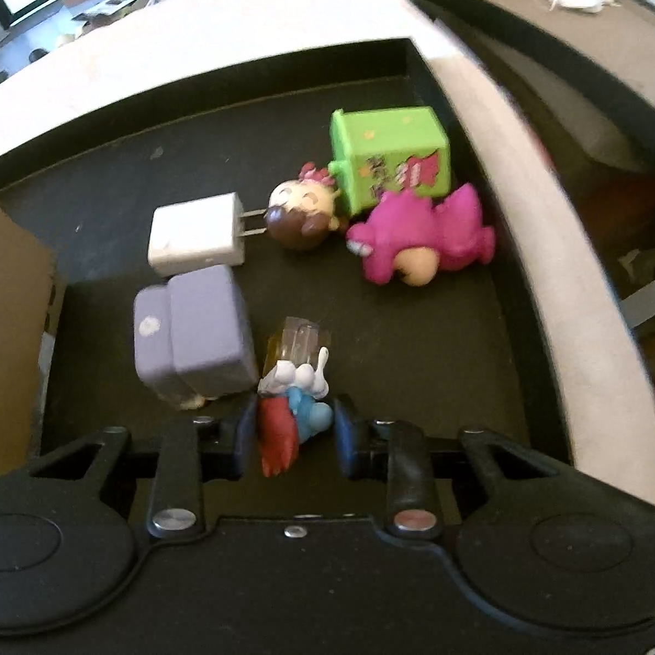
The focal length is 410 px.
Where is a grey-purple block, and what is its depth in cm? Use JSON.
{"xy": [212, 346], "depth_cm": 13.9}
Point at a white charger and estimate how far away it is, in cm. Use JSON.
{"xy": [194, 234], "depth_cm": 18.7}
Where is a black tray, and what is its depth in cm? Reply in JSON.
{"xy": [453, 351], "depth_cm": 15.7}
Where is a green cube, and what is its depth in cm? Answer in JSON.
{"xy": [383, 150], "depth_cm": 15.7}
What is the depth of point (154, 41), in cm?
32.7
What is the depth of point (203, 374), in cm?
14.0
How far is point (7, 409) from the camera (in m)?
0.14
